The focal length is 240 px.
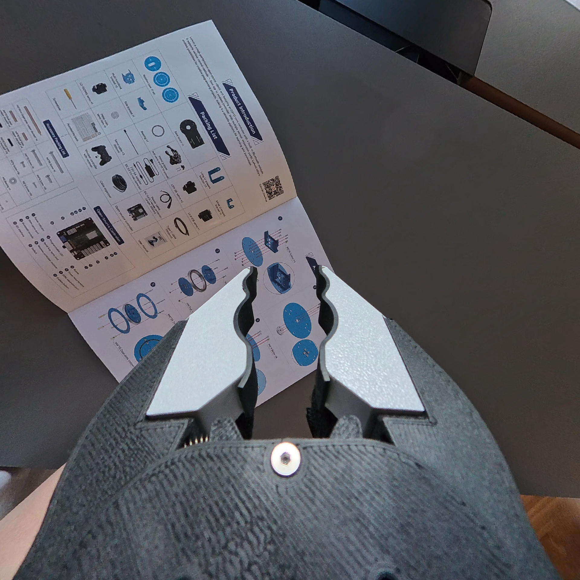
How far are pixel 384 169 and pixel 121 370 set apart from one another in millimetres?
405

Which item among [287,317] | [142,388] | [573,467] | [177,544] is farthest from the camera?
[573,467]

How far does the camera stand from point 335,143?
11.89 inches

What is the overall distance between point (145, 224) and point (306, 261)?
0.18 m

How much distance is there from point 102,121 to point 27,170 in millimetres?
83

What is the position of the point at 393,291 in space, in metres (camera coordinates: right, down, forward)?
(0.144, 0.002, 0.339)

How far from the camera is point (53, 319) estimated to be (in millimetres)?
257

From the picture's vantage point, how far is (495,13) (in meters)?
0.33

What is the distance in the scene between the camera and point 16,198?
228 mm

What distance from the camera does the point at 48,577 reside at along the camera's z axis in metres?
0.04

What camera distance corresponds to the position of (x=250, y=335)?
0.30 meters

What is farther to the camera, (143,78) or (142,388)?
(143,78)

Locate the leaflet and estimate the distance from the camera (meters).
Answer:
[150, 175], 0.246 meters

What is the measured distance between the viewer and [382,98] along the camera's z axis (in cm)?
30.9

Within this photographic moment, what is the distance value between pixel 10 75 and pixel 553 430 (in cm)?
88.2

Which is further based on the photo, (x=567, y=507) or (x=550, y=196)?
(x=567, y=507)

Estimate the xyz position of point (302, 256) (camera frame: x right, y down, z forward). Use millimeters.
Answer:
(15, -43, 307)

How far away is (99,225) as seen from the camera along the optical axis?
24.2cm
